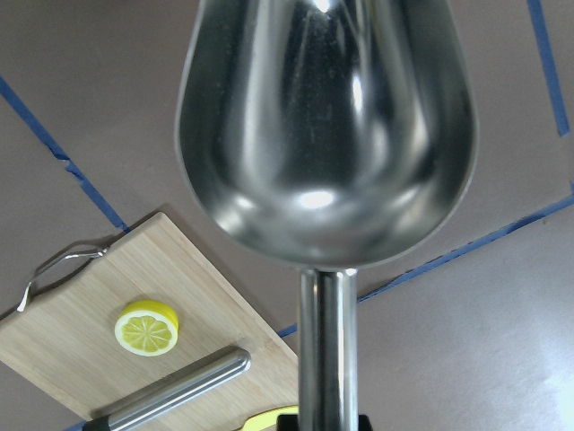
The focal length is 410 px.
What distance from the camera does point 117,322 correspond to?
39.3 centimetres

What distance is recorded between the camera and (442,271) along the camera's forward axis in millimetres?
436

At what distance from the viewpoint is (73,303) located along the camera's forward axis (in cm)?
39.8

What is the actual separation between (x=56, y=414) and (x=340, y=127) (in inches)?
20.94

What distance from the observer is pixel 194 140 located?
0.14 meters

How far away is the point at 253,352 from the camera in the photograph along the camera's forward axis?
445 mm

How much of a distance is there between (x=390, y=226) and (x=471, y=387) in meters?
0.49

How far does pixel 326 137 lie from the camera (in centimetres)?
12.8

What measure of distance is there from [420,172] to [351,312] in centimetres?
5.2

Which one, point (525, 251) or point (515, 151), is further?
point (525, 251)

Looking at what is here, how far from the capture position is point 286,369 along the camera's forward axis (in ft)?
1.51

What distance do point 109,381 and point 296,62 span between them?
43.6cm

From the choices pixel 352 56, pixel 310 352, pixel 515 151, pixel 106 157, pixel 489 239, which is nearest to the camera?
pixel 310 352

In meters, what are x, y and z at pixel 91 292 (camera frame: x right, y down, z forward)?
(-0.186, 0.074, 0.394)

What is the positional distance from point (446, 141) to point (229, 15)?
0.08m

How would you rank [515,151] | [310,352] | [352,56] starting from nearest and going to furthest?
1. [310,352]
2. [352,56]
3. [515,151]

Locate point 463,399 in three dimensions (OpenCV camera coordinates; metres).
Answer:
(0.225, 0.237, 0.531)

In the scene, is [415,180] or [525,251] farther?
[525,251]

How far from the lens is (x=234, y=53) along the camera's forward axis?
0.13m

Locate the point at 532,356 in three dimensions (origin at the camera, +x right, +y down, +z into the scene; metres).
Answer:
(0.298, 0.173, 0.504)

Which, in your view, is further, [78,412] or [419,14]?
[78,412]

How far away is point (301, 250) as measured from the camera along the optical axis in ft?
0.41

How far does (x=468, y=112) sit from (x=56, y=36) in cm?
29.5
